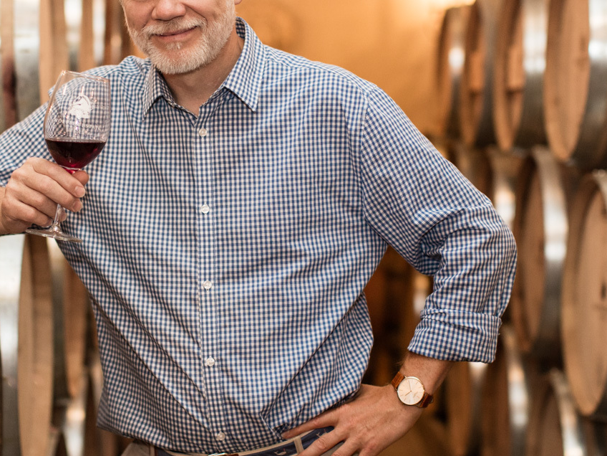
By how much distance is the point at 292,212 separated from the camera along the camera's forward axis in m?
1.70

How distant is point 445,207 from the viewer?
1699 mm

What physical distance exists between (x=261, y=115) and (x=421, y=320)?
0.52 m

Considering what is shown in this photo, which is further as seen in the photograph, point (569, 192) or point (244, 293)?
point (569, 192)

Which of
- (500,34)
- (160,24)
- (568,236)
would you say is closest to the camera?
(160,24)

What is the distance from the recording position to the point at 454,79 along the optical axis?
5058mm

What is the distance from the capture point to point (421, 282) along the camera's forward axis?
5.52 metres

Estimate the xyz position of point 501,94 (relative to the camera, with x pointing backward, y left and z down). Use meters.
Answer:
(-4.18, -0.94, -0.64)

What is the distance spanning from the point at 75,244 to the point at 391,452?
4.32m

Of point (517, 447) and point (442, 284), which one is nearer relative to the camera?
point (442, 284)

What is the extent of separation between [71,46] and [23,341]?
1.11m

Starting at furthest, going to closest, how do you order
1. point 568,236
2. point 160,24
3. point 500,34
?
1. point 500,34
2. point 568,236
3. point 160,24

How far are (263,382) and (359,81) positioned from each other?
2.03 feet

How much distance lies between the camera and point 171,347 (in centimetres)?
167

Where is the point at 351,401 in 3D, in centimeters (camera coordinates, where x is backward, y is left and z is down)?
(-174, -9, 34)

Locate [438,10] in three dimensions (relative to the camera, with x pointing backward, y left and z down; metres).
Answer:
(-8.76, -1.36, -2.19)

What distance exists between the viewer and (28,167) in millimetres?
1454

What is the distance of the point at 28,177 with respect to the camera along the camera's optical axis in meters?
1.45

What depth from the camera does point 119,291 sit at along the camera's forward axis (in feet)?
5.59

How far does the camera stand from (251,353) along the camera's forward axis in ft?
5.46

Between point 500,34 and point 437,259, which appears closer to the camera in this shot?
point 437,259

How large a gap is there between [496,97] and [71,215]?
2.92m

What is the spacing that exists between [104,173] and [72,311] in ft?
4.85
